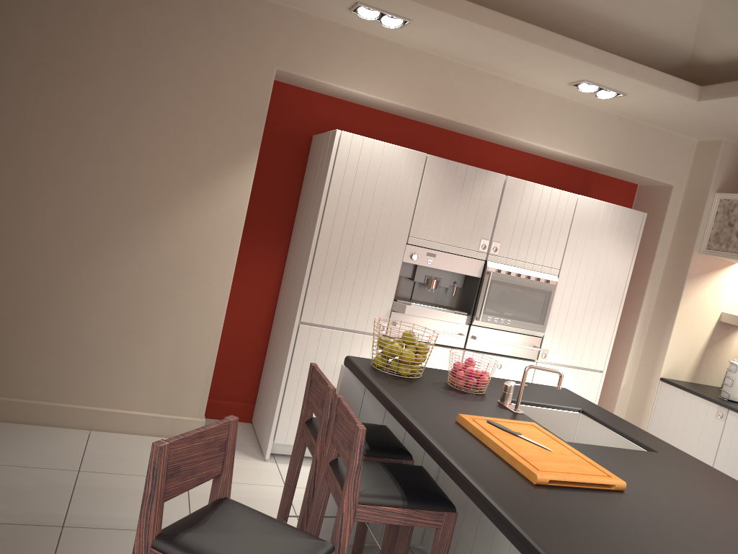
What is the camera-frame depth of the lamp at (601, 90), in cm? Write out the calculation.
Edges: (571, 83), (625, 94)
True size across the line of sight ~ 38.9 cm
Size in pixels = sqrt((625 - 571)**2 + (94 - 83)**2) = 55 px
Focal length ~ 640 px
Distance from the camera = focal length * true size / size in pixels = 640 * 38.9 / 55 = 452.7 cm
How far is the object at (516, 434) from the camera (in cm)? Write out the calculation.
Edges: (486, 420), (553, 450)
True size across the line of sight ~ 28.1 cm
Size in pixels = sqrt((553 - 486)**2 + (450 - 420)**2) = 73 px
Distance from the camera = focal length * true size / size in pixels = 640 * 28.1 / 73 = 246.4 cm
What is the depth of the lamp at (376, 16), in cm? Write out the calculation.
Edges: (351, 8), (404, 26)
True size across the line of sight ~ 34.5 cm
Size in pixels = sqrt((404 - 351)**2 + (26 - 8)**2) = 56 px
Distance from the camera = focal length * true size / size in pixels = 640 * 34.5 / 56 = 394.3 cm
